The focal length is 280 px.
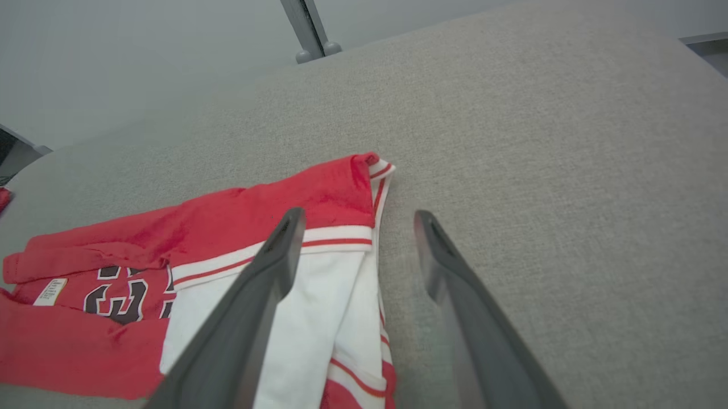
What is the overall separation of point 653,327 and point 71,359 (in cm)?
40.4

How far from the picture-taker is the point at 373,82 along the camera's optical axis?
0.990ft

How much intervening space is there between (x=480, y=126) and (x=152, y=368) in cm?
30.8

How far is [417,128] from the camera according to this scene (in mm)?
246

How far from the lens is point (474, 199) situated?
0.200 m

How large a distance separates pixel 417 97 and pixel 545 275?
186mm

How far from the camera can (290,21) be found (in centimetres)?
57.9

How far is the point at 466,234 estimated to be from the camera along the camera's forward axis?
0.190m

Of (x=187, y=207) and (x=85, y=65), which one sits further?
(x=85, y=65)

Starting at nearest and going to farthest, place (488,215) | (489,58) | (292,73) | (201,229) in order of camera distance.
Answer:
(488,215) → (201,229) → (489,58) → (292,73)

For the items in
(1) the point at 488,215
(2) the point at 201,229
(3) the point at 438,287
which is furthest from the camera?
(2) the point at 201,229

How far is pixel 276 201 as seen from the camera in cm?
21.8

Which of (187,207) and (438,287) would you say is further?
(187,207)

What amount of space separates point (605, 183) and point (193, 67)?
2.619 feet

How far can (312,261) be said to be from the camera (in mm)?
186

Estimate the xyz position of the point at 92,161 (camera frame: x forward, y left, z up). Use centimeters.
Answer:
(39.5, 39.7, 5.7)

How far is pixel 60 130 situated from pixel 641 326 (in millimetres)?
1282

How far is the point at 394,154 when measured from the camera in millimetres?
237

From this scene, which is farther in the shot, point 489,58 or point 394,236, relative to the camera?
point 489,58

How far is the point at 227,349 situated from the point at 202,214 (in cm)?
19.9

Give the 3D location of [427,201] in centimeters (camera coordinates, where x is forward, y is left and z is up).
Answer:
(20.8, -4.8, -0.1)

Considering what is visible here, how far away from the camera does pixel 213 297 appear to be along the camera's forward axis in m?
0.192

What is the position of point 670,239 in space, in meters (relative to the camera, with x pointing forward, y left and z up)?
(0.157, -0.185, -0.023)
